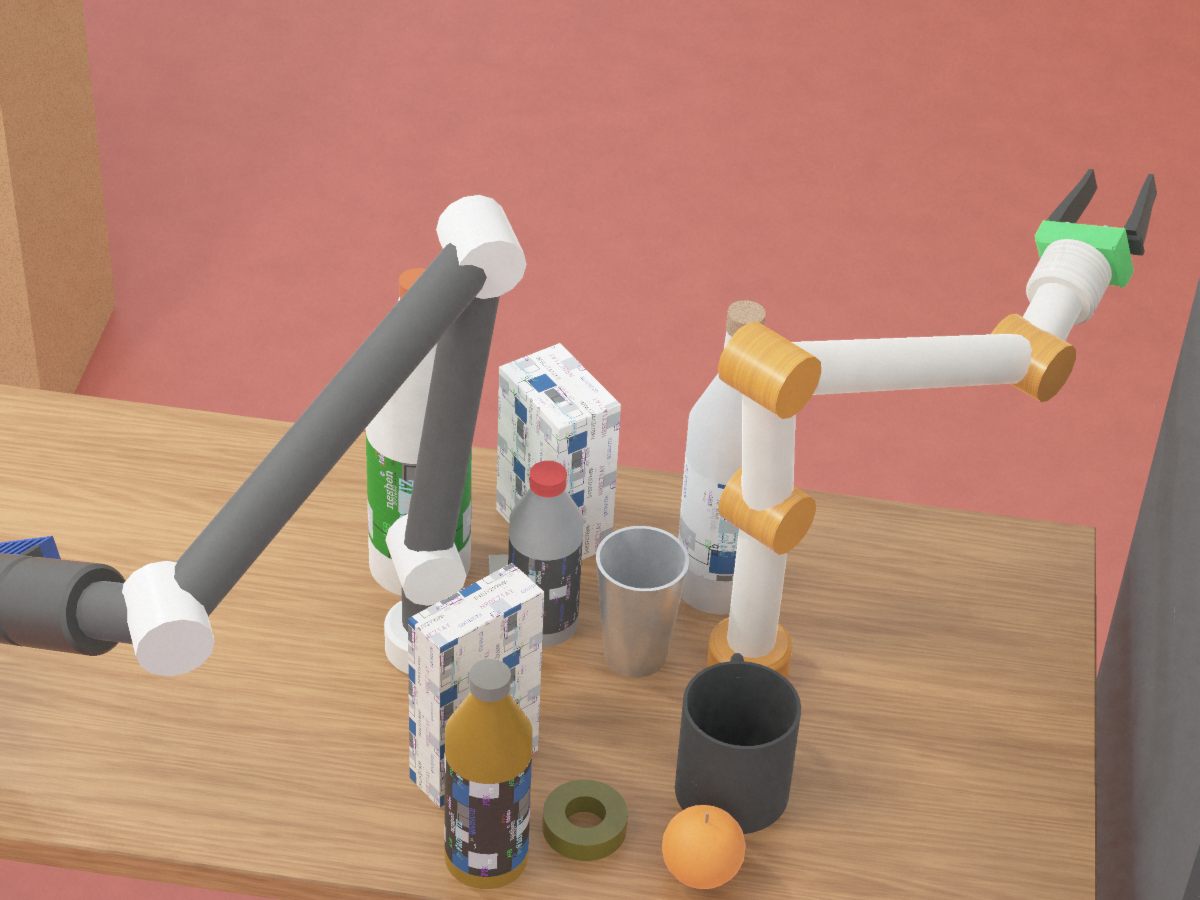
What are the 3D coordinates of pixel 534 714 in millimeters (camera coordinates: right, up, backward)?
(-52, -210, -1989)

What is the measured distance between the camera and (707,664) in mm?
2095

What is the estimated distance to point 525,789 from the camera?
1.864 m

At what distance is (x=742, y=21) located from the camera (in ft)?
14.327

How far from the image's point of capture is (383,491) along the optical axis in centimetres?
207.6

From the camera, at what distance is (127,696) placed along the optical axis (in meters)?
2.047

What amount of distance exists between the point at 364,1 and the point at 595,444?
242.3 centimetres

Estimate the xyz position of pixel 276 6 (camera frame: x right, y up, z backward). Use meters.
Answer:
(-0.560, 0.768, -4.338)

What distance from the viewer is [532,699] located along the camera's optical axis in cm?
197.5

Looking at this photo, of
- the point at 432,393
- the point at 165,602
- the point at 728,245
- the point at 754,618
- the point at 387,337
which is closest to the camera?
the point at 165,602

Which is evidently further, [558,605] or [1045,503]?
[1045,503]

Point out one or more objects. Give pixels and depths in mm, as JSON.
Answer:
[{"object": "bottle", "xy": [550, 547], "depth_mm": 2032}]

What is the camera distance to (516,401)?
2116mm

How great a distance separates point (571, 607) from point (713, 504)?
14.9cm

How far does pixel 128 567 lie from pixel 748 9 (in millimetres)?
2494

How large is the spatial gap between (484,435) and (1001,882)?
169.4 cm

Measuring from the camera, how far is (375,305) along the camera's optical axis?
12.259 ft
